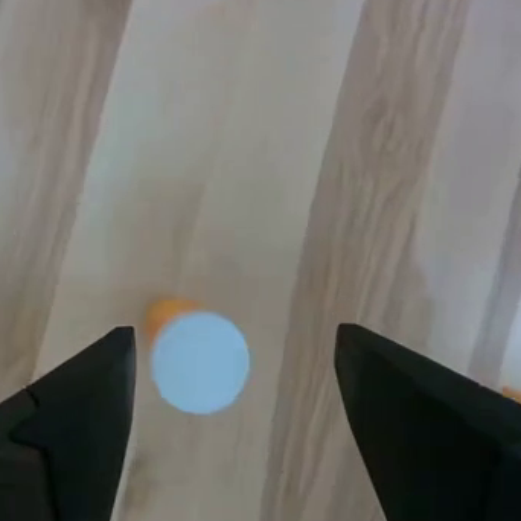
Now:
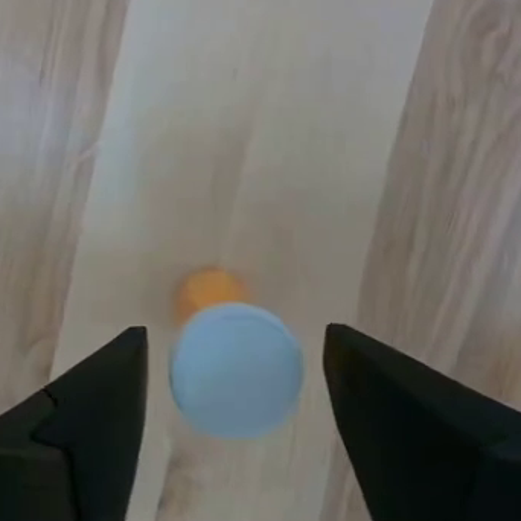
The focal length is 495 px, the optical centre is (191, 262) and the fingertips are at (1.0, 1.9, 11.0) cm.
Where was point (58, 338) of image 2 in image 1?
[39, 354]
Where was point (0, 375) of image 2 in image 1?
out of view
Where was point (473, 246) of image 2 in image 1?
[374, 277]
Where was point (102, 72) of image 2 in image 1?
[85, 140]
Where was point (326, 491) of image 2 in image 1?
[264, 486]
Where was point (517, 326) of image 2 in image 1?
[410, 340]
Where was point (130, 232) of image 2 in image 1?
[103, 265]
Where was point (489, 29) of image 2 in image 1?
[378, 120]
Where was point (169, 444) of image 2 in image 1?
[134, 444]
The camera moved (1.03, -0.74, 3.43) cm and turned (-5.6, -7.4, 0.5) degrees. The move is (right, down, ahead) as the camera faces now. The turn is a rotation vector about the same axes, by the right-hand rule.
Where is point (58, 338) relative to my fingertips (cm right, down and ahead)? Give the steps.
Match in image 1: (39, 354)
Lens distortion: small
Corrected for the turn = (39, 354) rotated by (5.6, 7.4, -0.5) degrees = (109, 304)
Shift in x = 109 − 58 = 51 px
Pixels from centre = 109 − 191 = -82 px
Depth = (focal length × move right − pixels from centre × move ahead) ÷ shift = (495 × 1.03 − (-82) × 3.43) ÷ 51 = (509.85 − (-281.26)) ÷ 51 = 791.11 ÷ 51 = 15.5 cm
Right of the camera = (x − centre x) × depth ÷ focal length = (58 − 191) × 15.5 ÷ 495 = -4.2 cm
Down from the camera = (y − centre y) × depth ÷ focal length = (338 − 262) × 15.5 ÷ 495 = 2.4 cm
Offset = (right, down, depth) − fingertips = (-4.2, 2.4, 15.5) − (1.0, 1.9, 11.0) = (-5.2, 0.5, 4.5) cm
Between the fingers? no
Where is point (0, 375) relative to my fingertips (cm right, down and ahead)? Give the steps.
Match in image 1: out of view, so can't triangulate
Depth by eye ≈ 15.7 cm
Right of the camera = (x − centre x) × depth ÷ focal length = (0 − 191) × 15.7 ÷ 495 = -6.1 cm
Down from the camera = (y − centre y) × depth ÷ focal length = (375 − 262) × 15.7 ÷ 495 = 3.6 cm
Offset = (right, down, depth) − fingertips = (-6.1, 3.6, 15.7) − (1.0, 1.9, 11.0) = (-7.1, 1.7, 4.7) cm
Between the fingers? no
